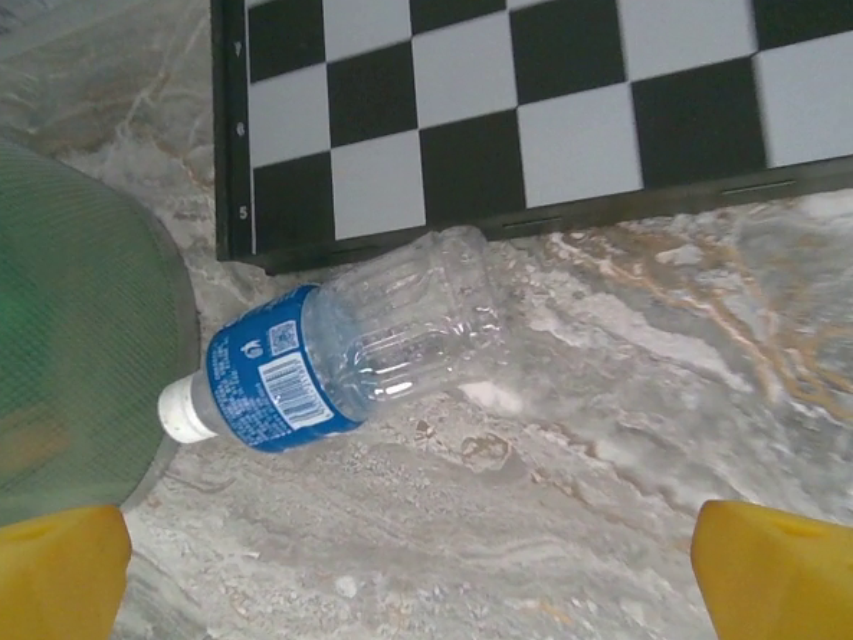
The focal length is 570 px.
1. For moving the bottle to the checkerboard at [508, 95], state the direction in the image: up or down.
Up.
2. Moving the gripper 3.6 inches ahead, are its fingertips left short of the checkerboard at [508, 95]?
Yep.
3. which direction does the bottle need to be dragged to reach the checkerboard at [508, 95], right or left?
Right.
